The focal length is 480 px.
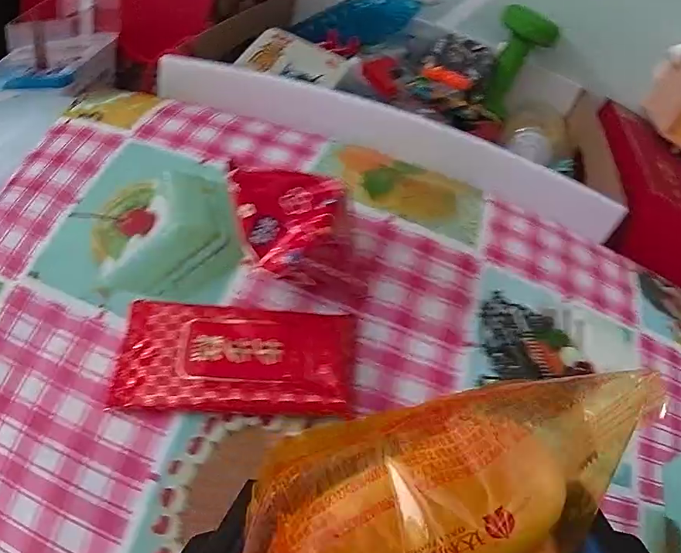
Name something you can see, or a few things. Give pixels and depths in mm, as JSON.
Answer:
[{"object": "orange pack", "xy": [426, 523], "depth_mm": 72}]

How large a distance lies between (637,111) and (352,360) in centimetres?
57.6

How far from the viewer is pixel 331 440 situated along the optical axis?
0.094 meters

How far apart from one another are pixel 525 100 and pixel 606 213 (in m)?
0.301

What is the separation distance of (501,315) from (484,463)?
0.203 meters

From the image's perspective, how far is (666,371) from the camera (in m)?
0.268

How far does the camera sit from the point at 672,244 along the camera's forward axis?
0.384 metres

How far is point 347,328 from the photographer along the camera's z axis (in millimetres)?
237

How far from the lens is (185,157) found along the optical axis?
0.295 meters

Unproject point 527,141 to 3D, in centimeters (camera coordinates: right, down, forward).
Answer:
(16.7, -13.1, 40.7)

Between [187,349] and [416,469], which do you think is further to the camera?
[187,349]

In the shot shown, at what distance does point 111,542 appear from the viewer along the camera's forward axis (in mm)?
156

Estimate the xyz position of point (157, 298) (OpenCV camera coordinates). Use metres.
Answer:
(-0.097, 0.008, 0.239)

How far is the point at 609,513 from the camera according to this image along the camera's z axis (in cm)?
20.2

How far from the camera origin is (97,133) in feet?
0.975

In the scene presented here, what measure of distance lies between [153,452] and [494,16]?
61.0cm

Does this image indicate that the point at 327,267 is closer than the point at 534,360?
Yes

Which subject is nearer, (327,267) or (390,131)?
(327,267)
